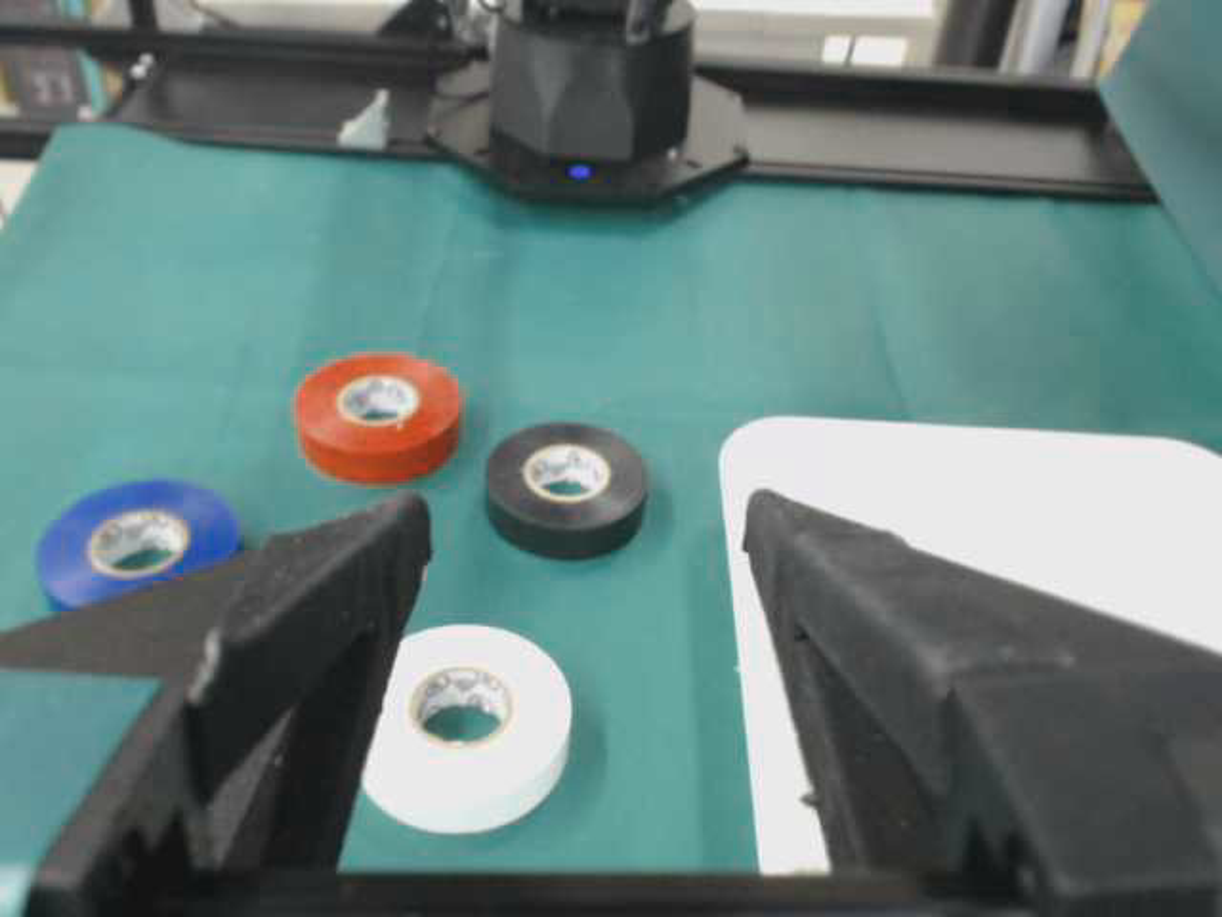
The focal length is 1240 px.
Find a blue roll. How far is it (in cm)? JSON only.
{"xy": [138, 533], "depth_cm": 49.1}
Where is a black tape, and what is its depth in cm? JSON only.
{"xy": [569, 507], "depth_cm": 50.8}
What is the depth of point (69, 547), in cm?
47.1
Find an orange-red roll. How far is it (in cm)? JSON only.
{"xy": [379, 415], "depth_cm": 56.3}
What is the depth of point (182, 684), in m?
0.088
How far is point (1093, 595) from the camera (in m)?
0.509
